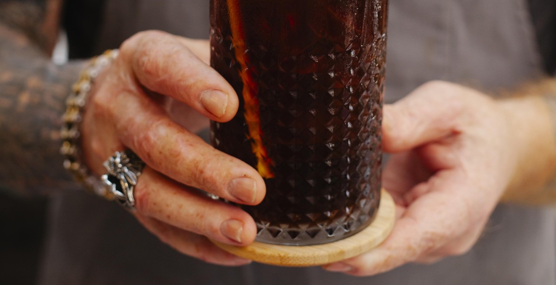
**what's the real distance the beaded bracelet seen at x=75, y=121 to the silver ring seen at x=123, y=176**
8.1 cm

**What is the depth value of the silver ring seen at x=123, y=176?**
I'd estimate 39.0 cm.

**Is pixel x=534, y=68 or is the round wooden coaster seen at x=326, y=249 the farther one from the camera?**
The more distant is pixel x=534, y=68.

**Give me the depth of the beaded bracelet seen at x=75, y=121.**
45.3 cm from the camera.

**Report the depth value at pixel x=57, y=120.**
It's about 50.0 cm away.

**How far back from the lens is pixel x=35, y=187?**
Maybe 52.5 cm.

